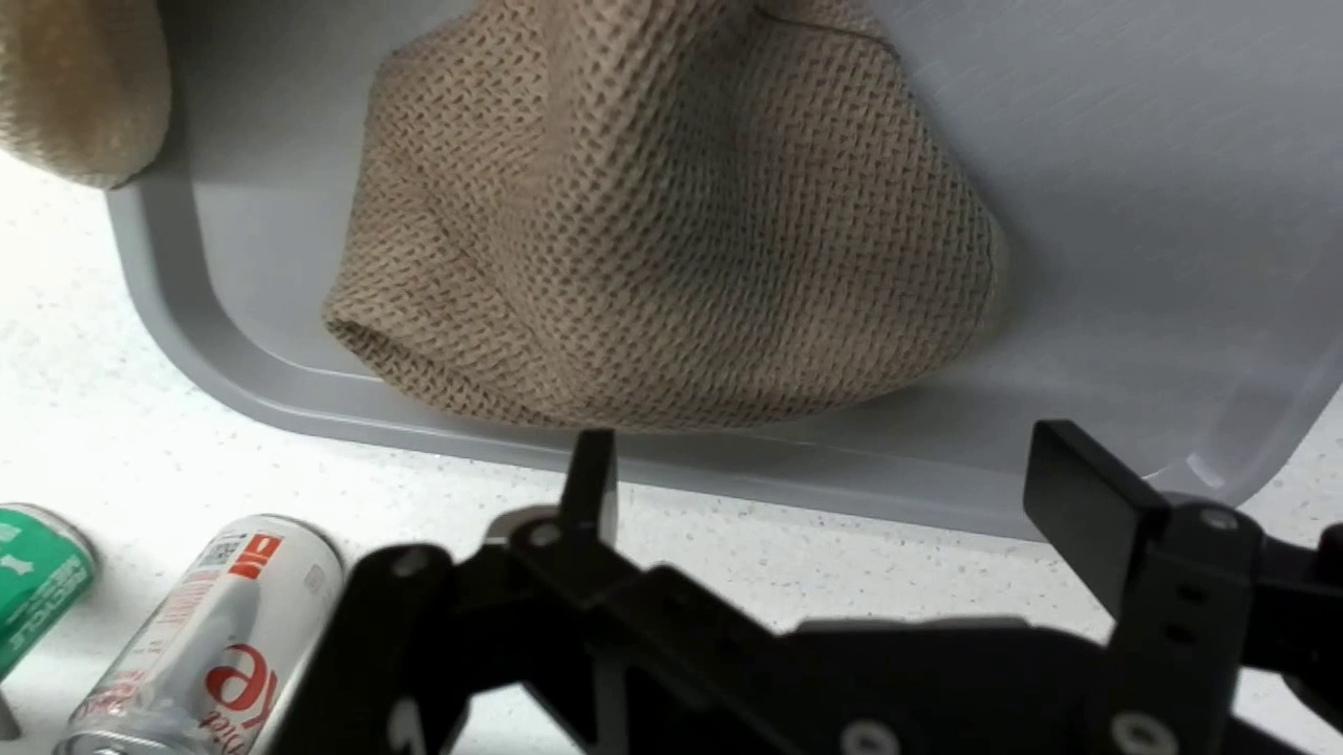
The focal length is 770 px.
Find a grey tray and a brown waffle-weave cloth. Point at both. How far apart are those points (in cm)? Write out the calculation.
Grey tray: pixel (1139, 116), depth ≈ 23.4 cm
Brown waffle-weave cloth: pixel (678, 244), depth ≈ 18.9 cm
Gap in the image plane ≈ 14.8 cm
Depth gap = 23.4 − 18.9 = 4.5 cm
Straight-line distance = √(gap in the image plane² + depth gap²) = √(14.8² + 4.5²) = 15.5 cm
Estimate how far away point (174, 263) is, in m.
0.26
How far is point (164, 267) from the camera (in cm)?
26.3
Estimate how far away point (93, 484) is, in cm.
33.2
